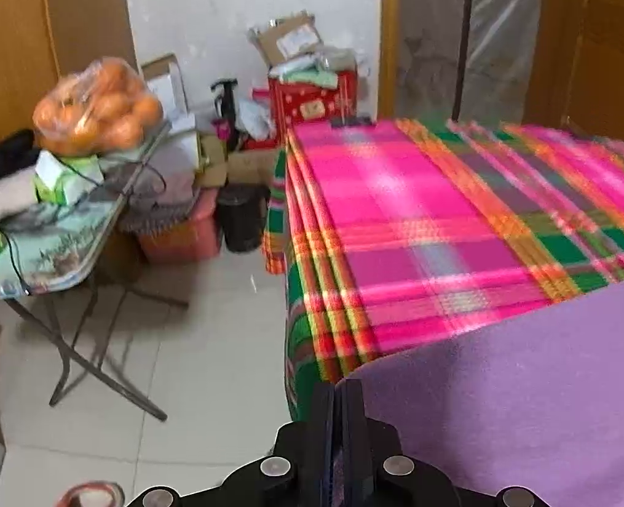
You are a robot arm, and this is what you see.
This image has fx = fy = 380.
**Can you tell how far the folding table seen at (56, 251) is from the camera? A rough figure will do. Write numbers in words.**
Four hundred eighty-nine millimetres

**Need the farther of the dark bin seen at (243, 216) and the spot at (391, 240) from the camera.**
The dark bin seen at (243, 216)

**What's the camera depth reading for the spot at (549, 311)? A rough figure will do. Write numbers in words.**
One hundred seventy-seven millimetres

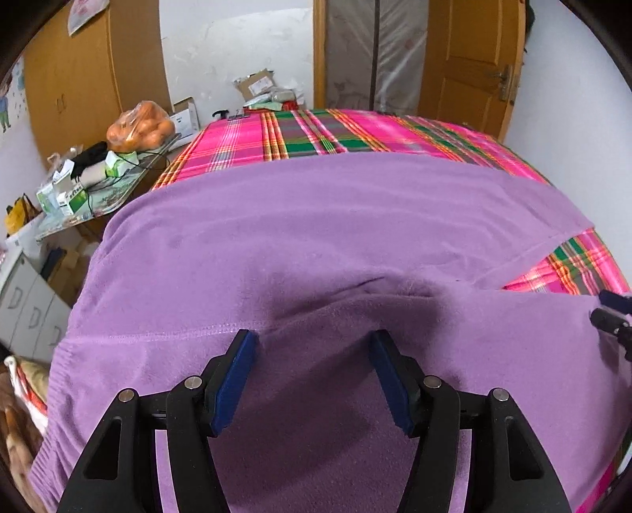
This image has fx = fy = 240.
**Can you tell how far the spot at (514, 305) is from the camera? A rough figure will do. Write numbers in words.**
One hundred sixteen millimetres

**Need the farther of the spot at (119, 372) and the spot at (415, 259) from the camera.**
The spot at (415, 259)

**What's the camera depth reading for the spot at (329, 97)? A rough figure will do. Write numbers in words.**
One thousand four hundred twenty millimetres

